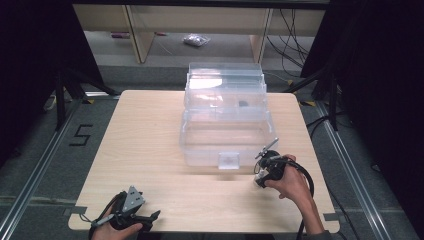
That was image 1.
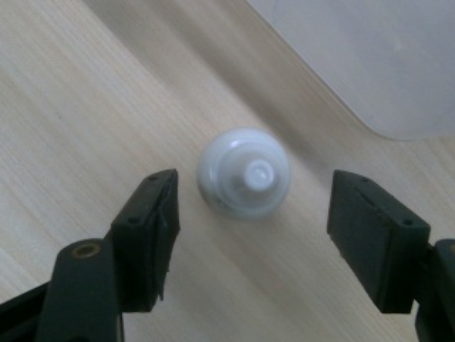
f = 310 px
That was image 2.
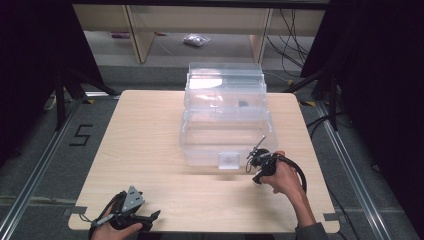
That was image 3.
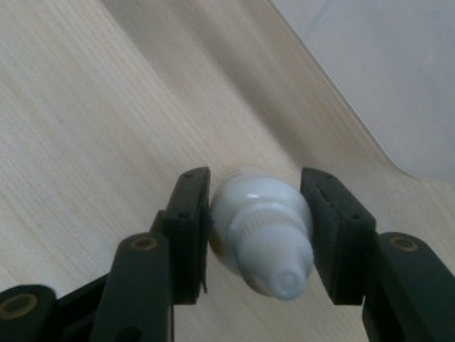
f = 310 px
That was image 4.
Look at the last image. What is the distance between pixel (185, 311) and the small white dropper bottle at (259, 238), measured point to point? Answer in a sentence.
Going straight from pixel (185, 311) to the small white dropper bottle at (259, 238) covers 8.7 centimetres.

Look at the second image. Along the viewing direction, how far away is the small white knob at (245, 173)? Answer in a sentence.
The small white knob at (245, 173) sits 13.7 centimetres from the camera.

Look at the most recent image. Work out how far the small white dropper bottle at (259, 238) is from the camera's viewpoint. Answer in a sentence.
The distance from the camera to the small white dropper bottle at (259, 238) comes out to 7.3 centimetres.

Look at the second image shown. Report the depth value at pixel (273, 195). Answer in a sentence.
Pixel (273, 195) sits 14.4 centimetres from the camera.

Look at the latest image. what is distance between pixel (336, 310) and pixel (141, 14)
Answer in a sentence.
Pixel (141, 14) lies at a distance from pixel (336, 310) of about 15.7 centimetres.

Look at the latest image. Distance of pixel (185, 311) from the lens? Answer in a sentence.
Pixel (185, 311) is at a depth of 14.1 centimetres.

